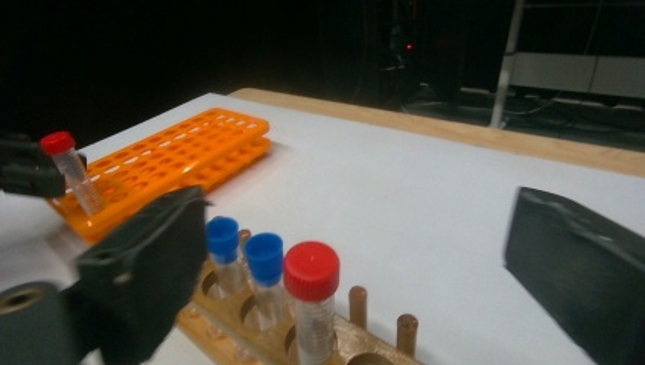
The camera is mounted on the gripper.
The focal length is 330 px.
depth from camera for the spot at pixel (355,82)
Use millimetres.
Roughly 1621 millimeters.
Is the spot at pixel (479,134) nearer to the camera than the spot at pixel (119,234), or the other way round?
The spot at pixel (119,234).
Tell me how far into the scene the spot at pixel (479,60) sits, measured from the camera. Use millimetres.
Roughly 1948 millimeters.
i need the depth for the spot at pixel (350,213)
Use millimetres.
Roughly 340 millimeters.
Is the spot at pixel (120,142) at less than 1000 millimeters from the camera?
Yes.
In this picture, how far from the camera is the spot at pixel (405,88)? Use millimetres.
Roughly 2041 millimeters.
Determine the distance from the spot at pixel (120,142) to the spot at pixel (479,60). Use millimetres.
Roughly 2008 millimeters.
